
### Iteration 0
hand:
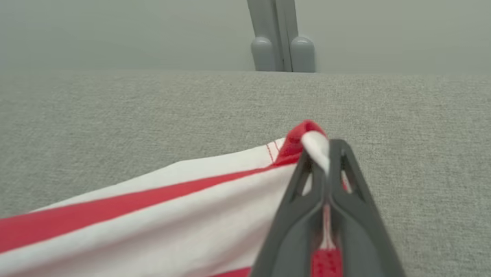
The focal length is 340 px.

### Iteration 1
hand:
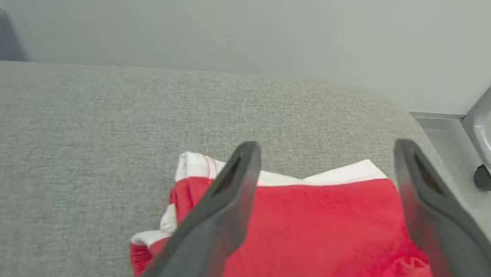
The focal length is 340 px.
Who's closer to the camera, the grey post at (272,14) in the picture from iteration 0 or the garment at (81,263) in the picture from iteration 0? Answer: The garment is in front.
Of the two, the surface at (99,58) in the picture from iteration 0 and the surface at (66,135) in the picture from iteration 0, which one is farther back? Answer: I'd go with the surface at (99,58) in the picture from iteration 0.
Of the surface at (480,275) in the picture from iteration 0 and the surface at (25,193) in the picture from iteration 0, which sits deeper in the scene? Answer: Farther: the surface at (25,193) in the picture from iteration 0
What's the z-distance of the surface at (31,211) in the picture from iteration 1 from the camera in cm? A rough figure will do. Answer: The depth is 21 centimeters.
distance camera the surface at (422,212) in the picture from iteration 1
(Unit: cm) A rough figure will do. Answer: Around 8 centimeters.
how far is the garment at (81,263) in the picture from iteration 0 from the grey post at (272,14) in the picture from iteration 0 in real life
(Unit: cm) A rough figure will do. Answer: Best guess: 47 centimeters.
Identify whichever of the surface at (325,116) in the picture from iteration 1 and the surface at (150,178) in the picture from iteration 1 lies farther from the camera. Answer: The surface at (325,116) in the picture from iteration 1 is deeper.
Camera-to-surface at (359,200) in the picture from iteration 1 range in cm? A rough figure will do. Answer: Its depth is about 21 centimeters.
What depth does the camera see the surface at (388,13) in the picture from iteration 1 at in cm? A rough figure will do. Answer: Roughly 57 centimeters.
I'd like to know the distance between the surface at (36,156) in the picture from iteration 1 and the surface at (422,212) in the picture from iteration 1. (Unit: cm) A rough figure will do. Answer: Around 23 centimeters.
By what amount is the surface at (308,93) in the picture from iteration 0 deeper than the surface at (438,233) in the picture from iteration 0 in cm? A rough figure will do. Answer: Just about 10 centimeters.
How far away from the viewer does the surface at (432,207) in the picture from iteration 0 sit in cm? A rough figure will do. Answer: 16 centimeters or so.
